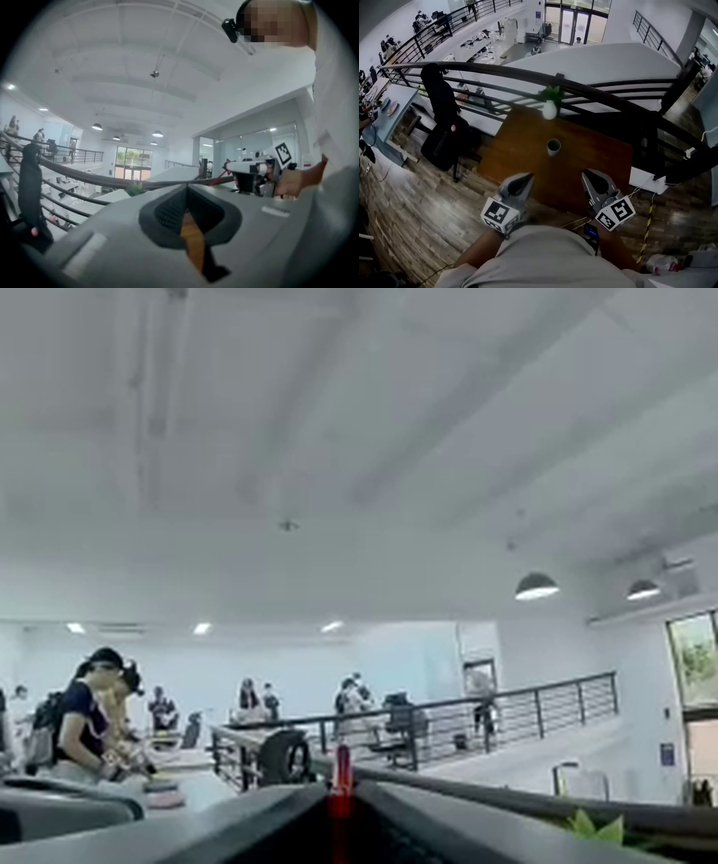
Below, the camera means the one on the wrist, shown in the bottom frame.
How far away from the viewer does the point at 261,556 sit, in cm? Roughly 476.2 cm
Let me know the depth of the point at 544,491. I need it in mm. Roughly 4995 mm
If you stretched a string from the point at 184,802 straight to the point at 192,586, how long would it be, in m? Roughly 2.859 m
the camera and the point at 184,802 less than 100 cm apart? No
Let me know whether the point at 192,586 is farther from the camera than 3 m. Yes
